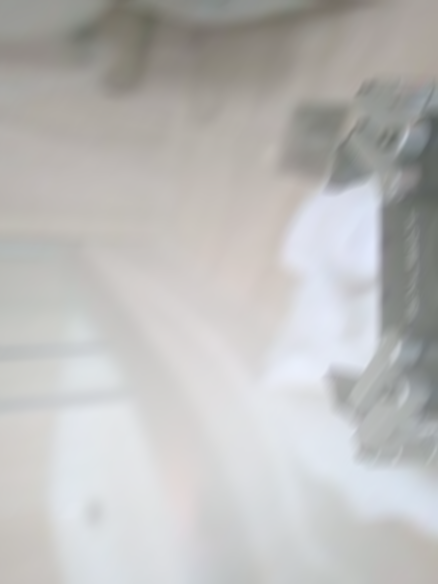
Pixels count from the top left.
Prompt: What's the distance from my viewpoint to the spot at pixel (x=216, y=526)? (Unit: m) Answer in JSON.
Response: {"value_m": 0.404}

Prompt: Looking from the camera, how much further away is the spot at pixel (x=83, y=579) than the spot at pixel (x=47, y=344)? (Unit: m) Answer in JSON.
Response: {"value_m": 0.453}

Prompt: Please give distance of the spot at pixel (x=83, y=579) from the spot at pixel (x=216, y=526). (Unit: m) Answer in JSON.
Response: {"value_m": 0.813}

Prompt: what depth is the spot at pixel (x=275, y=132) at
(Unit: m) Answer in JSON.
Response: {"value_m": 0.583}

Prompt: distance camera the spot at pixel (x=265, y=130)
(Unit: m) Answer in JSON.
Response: {"value_m": 0.601}

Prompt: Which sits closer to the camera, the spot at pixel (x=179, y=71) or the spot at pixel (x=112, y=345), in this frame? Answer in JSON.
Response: {"value": "spot at pixel (x=112, y=345)"}

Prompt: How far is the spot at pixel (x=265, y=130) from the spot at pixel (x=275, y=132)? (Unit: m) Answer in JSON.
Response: {"value_m": 0.023}

